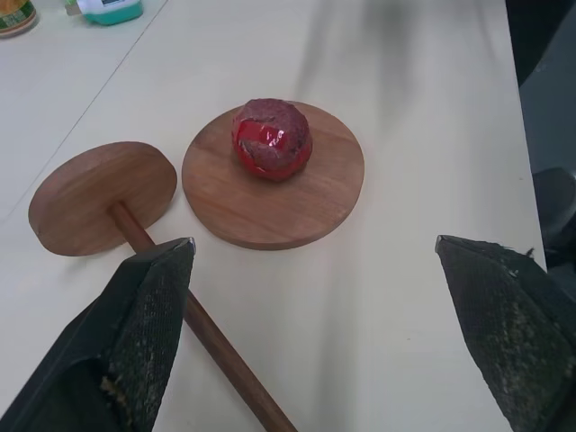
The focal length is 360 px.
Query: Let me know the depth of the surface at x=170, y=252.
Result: 8.7 cm
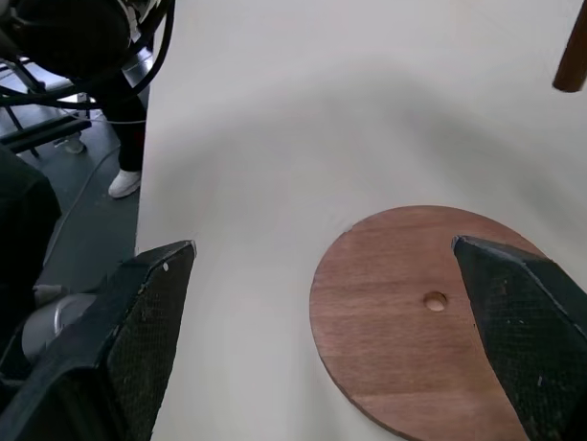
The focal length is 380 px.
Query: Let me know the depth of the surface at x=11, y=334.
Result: 39.8 cm
